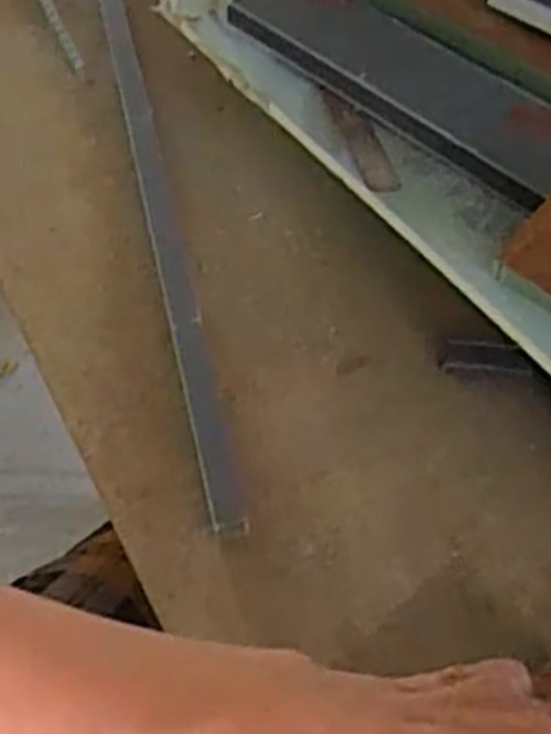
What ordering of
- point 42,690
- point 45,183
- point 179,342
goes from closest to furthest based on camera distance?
point 42,690 < point 179,342 < point 45,183

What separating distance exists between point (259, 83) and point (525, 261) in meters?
0.22

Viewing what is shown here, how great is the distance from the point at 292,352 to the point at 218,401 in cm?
5.3

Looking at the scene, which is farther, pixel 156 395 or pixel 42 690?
pixel 156 395

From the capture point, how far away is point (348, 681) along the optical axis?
13.26 inches

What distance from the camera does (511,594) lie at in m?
0.49

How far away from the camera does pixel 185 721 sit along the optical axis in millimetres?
307

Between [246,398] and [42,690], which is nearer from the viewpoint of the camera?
[42,690]

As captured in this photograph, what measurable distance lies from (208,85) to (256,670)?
18.09 inches

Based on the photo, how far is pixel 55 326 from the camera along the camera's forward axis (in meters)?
0.57

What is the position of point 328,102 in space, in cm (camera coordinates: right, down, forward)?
(3.2, -16.0, 59.6)

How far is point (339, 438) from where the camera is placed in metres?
0.53

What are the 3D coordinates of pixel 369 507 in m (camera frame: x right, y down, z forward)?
(0.046, 0.068, 0.511)

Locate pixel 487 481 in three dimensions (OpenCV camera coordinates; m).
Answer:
(0.105, 0.055, 0.515)

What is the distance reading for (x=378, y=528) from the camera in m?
0.50

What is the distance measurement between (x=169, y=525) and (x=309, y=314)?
14.7cm

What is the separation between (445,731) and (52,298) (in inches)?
13.63

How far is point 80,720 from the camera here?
30.3 cm

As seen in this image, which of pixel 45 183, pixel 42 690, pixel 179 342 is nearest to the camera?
pixel 42 690

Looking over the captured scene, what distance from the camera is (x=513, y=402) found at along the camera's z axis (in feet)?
1.76

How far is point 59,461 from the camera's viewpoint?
1.17m

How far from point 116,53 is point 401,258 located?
0.27 meters

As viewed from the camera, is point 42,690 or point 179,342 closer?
point 42,690
